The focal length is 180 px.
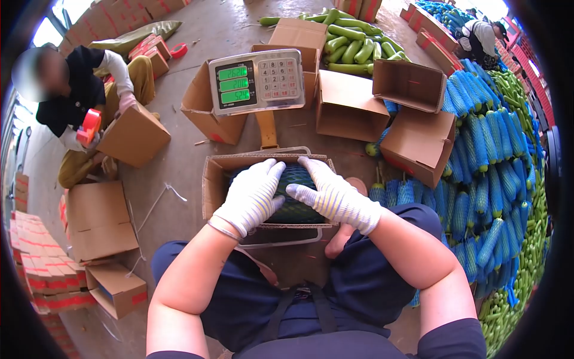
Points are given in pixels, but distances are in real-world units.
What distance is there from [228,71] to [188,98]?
0.25 m

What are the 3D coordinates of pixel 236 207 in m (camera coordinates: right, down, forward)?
(-0.064, 0.050, 0.263)

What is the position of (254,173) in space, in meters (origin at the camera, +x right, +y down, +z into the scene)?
(-0.044, -0.001, 0.321)

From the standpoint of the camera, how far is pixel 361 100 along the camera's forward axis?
0.55 meters

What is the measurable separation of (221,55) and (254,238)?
3.147 ft

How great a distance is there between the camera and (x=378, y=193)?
623 millimetres

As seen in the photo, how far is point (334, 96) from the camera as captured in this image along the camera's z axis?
560mm

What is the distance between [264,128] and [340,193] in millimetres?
476

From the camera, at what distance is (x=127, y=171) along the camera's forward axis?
2.440 ft

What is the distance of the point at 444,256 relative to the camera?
16.3cm

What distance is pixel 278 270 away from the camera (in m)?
0.60

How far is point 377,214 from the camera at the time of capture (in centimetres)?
22.0

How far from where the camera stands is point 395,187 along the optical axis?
581 millimetres

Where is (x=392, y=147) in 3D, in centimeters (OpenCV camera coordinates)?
(40.4, -9.4, 56.1)

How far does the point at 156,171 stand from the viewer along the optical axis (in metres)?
0.74

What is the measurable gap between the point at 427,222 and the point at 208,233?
363 mm

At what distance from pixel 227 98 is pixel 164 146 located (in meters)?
0.54
